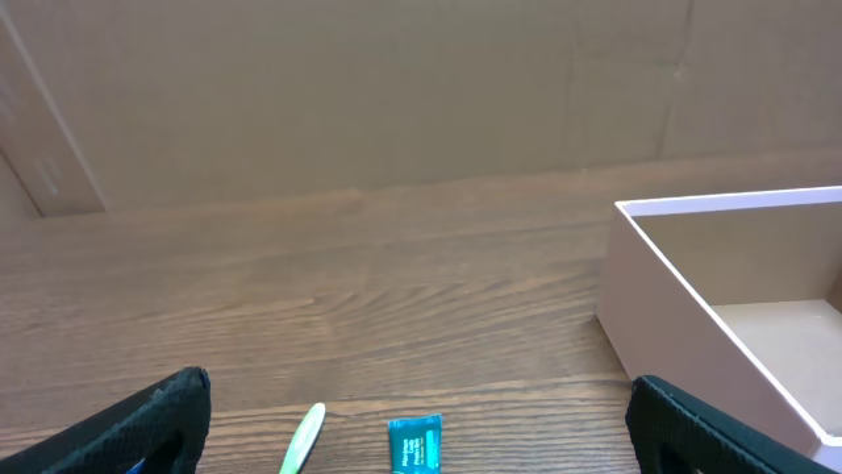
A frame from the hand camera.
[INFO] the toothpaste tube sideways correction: Left by 5 mm.
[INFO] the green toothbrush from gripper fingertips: 208 mm.
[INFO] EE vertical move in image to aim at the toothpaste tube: Down.
